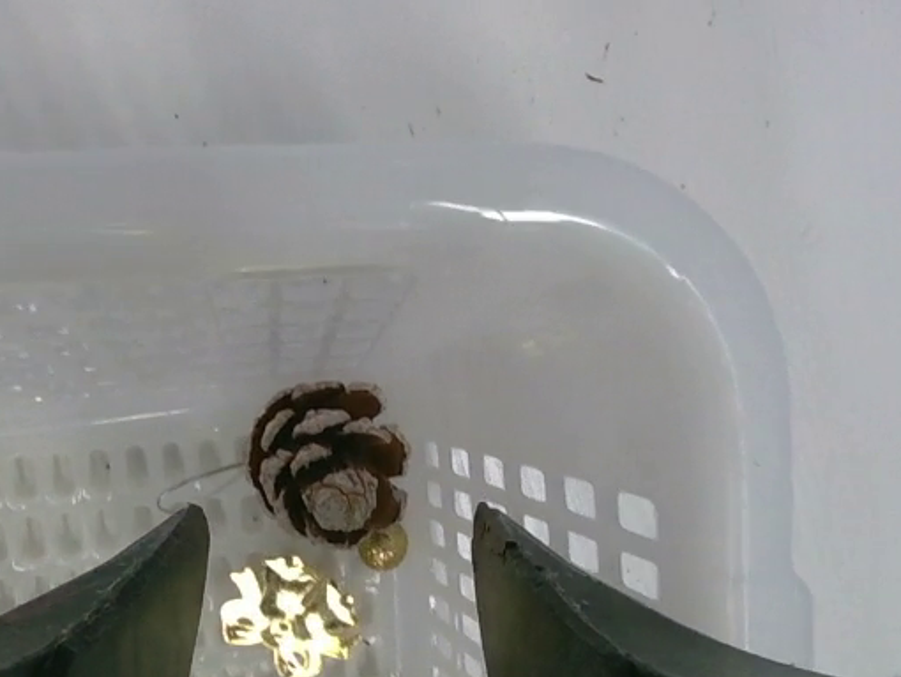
### The pinecone: how far in front of the fingers, along the direction the hand points? Say it as you would aloud.
Thirteen millimetres.

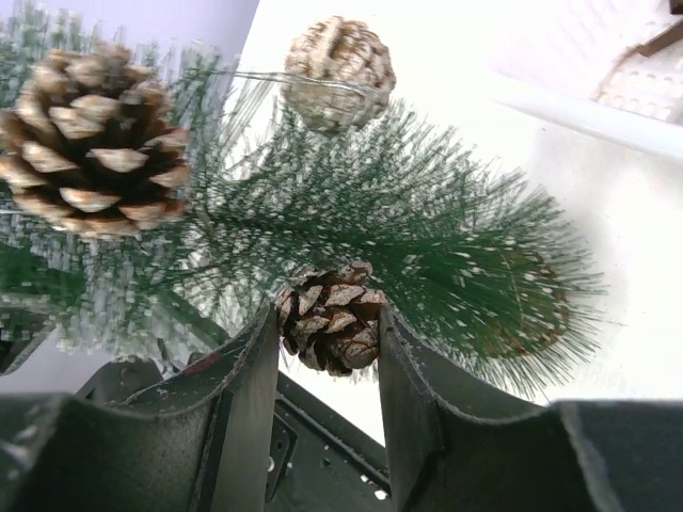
### The tray at (598, 120): how far in front of the fingers, along the direction the hand points? Say it as you would aloud.
Seventy-six millimetres.

